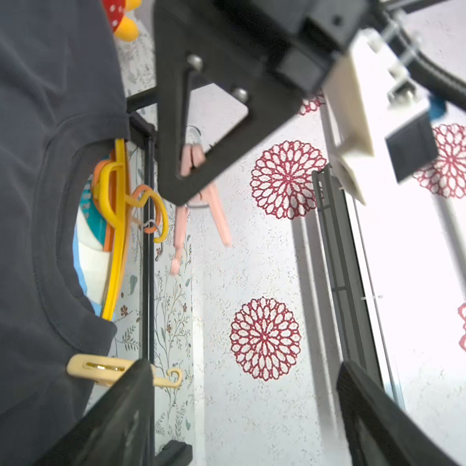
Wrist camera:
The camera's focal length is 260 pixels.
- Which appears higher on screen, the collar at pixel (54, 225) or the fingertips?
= the collar at pixel (54, 225)
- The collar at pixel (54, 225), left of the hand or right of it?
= left
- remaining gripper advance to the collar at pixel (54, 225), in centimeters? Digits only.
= 11.1
